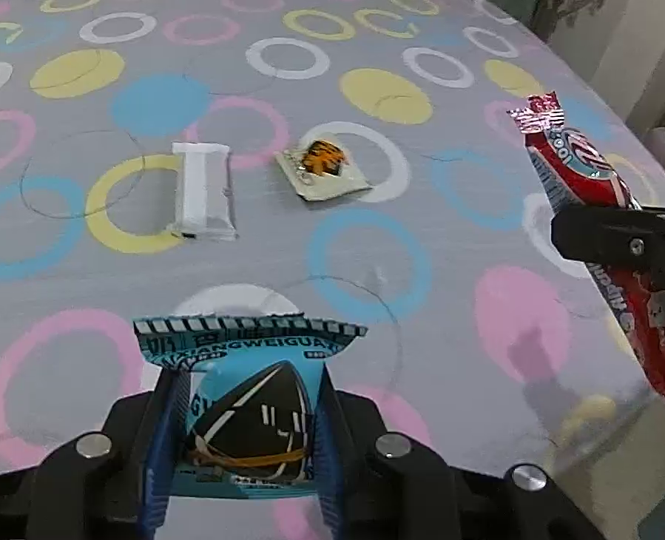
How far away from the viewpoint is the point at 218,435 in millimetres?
90

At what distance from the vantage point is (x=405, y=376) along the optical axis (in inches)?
11.27

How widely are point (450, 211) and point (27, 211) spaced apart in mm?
356

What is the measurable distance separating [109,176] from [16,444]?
0.741ft

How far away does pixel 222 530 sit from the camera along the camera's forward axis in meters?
0.21

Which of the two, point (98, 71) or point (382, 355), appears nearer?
point (382, 355)

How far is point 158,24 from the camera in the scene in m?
0.51

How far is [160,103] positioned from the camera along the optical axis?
0.40m

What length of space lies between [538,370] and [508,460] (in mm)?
74

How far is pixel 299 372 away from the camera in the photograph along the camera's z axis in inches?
3.82

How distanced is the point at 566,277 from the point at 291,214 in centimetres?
25.7

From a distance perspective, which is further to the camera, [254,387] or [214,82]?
[214,82]

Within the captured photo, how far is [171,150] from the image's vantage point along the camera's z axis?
366 mm

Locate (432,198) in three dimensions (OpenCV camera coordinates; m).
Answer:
(0.092, -0.063, 0.403)

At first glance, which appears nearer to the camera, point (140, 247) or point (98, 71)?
point (140, 247)

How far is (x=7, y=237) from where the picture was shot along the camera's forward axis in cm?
27.1

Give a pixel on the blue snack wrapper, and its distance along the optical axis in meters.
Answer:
(248, 399), 0.091 meters

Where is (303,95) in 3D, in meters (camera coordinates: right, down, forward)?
(-0.026, -0.187, 0.461)
